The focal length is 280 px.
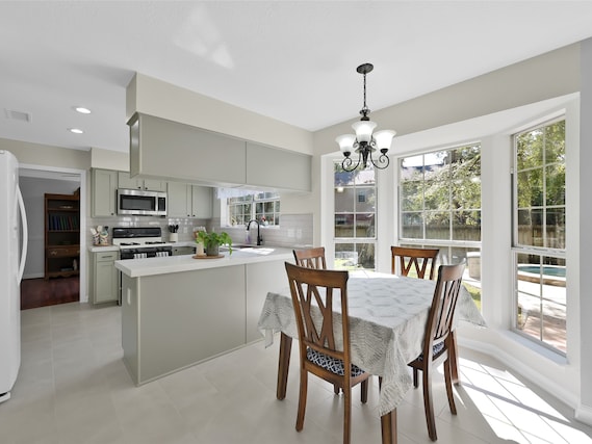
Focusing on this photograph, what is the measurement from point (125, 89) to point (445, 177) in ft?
10.5

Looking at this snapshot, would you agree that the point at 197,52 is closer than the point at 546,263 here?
Yes

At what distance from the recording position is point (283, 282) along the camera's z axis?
3.22 metres

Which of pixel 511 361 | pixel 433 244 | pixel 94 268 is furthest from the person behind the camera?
pixel 94 268

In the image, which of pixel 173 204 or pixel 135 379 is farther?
pixel 173 204

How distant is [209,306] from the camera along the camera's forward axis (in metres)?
2.53

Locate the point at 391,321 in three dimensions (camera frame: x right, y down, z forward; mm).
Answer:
(480, 502, 1434)

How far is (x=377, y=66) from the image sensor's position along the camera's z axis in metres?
2.11

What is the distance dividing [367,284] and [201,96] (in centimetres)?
219

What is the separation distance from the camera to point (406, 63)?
6.88 ft

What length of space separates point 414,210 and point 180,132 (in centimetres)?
258

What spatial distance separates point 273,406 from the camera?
6.30 feet

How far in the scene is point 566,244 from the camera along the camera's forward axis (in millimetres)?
2009

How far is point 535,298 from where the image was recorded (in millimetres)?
2433

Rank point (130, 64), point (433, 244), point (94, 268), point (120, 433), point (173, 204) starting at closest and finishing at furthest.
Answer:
point (120, 433) → point (130, 64) → point (433, 244) → point (94, 268) → point (173, 204)

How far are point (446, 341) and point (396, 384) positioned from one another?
34.1 inches

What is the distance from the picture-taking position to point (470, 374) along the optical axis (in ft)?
7.68

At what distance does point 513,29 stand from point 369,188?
6.43 ft

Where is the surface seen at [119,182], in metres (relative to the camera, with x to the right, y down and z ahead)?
(-2.82, -0.63, 4.44)

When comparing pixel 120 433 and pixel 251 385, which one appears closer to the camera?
pixel 120 433

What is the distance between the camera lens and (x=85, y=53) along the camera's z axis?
191cm

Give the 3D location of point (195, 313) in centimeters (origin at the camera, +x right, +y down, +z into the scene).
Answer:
(-88, 79, 243)

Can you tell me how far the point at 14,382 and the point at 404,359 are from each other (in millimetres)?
2747
